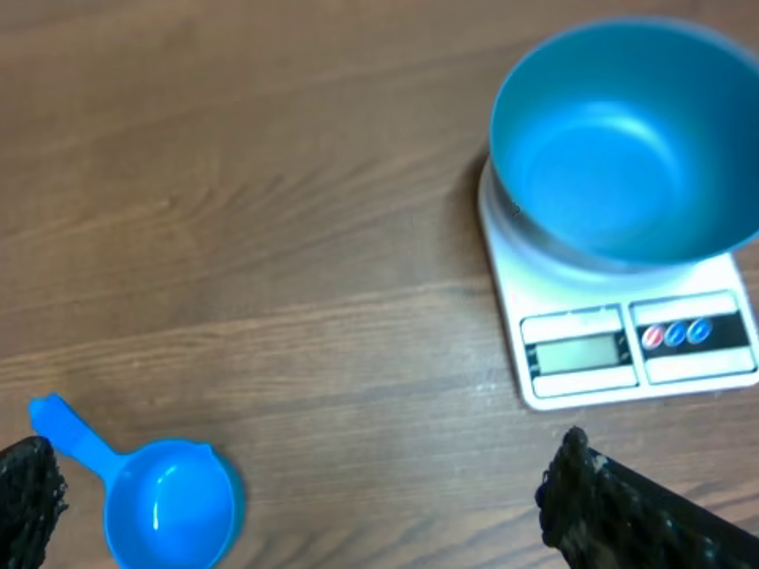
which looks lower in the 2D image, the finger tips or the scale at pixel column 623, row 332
In the 2D image, the finger tips appear lower than the scale at pixel column 623, row 332.
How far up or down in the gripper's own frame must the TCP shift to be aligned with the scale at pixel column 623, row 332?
The TCP, moving up or down in the gripper's own frame to center on the scale at pixel column 623, row 332, needs to go 10.8 cm down.
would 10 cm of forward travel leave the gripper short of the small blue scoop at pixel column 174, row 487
yes
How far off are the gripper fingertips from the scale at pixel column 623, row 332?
32.6 cm, roughly.
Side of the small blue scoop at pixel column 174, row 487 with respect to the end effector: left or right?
Easy: left.
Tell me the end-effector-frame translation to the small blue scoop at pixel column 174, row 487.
You'd move 9.8 cm left, 21.8 cm down and 19.3 cm forward.
